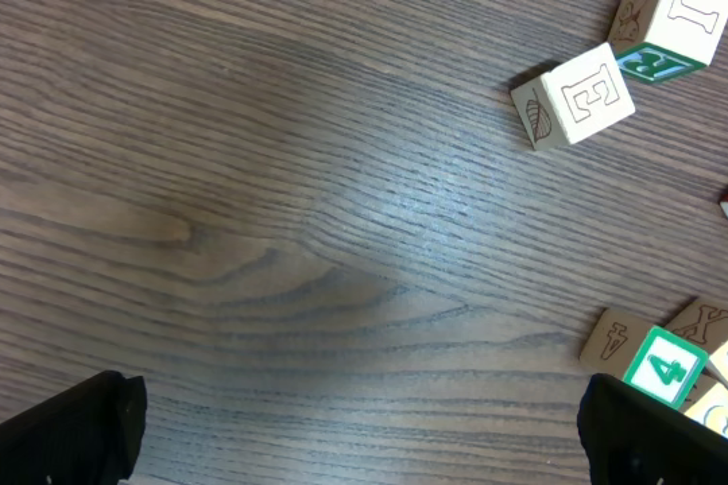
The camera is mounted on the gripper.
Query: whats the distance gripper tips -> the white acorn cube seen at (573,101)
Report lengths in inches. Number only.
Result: 5.9
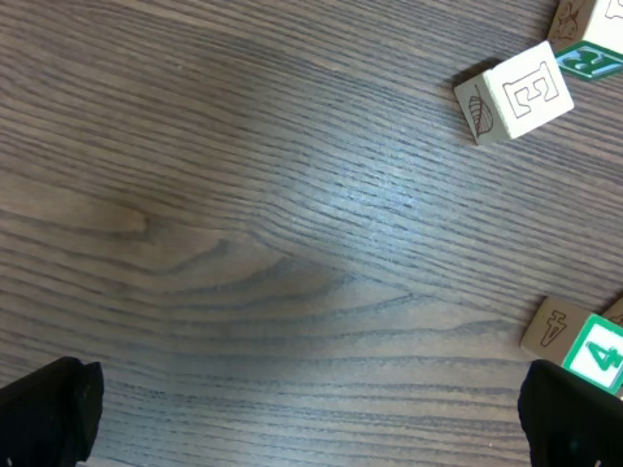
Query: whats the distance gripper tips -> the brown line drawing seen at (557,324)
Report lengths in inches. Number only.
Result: 6.3
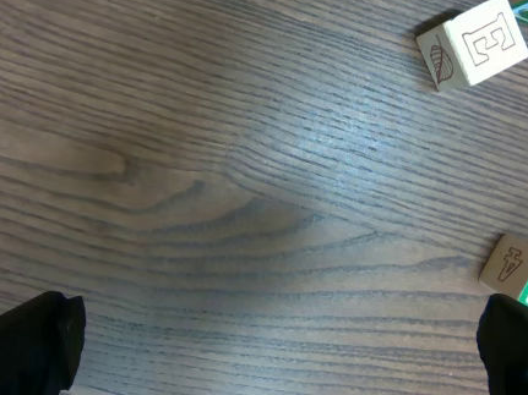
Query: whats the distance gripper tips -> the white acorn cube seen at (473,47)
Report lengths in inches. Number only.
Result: 5.9
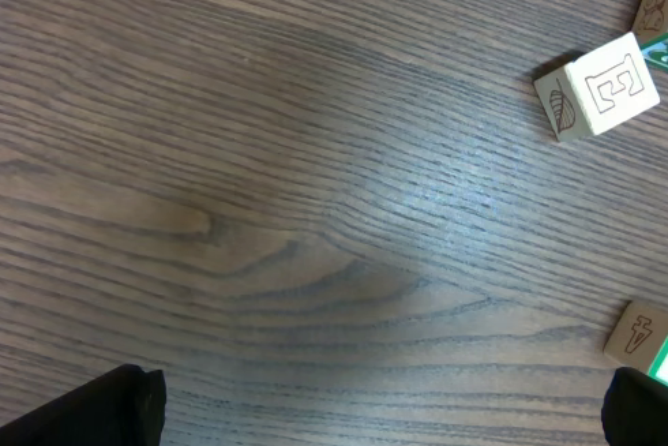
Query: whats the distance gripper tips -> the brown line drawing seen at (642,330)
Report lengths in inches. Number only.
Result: 6.3
